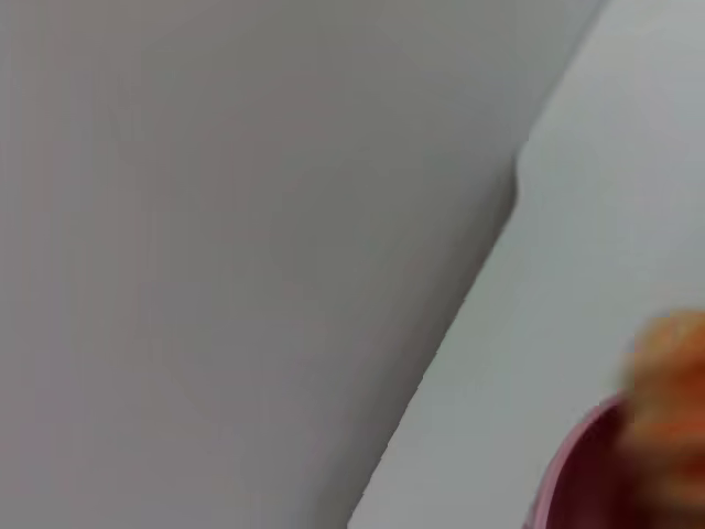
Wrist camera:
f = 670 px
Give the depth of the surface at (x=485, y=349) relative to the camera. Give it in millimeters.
around 420 mm
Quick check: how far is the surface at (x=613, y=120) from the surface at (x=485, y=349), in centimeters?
around 18.2 cm
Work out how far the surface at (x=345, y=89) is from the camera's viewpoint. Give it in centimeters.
around 37.9 cm
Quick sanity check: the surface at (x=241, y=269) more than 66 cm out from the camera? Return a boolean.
false
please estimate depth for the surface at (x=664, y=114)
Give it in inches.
around 17.1 in
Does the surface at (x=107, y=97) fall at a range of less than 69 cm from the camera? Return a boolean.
true
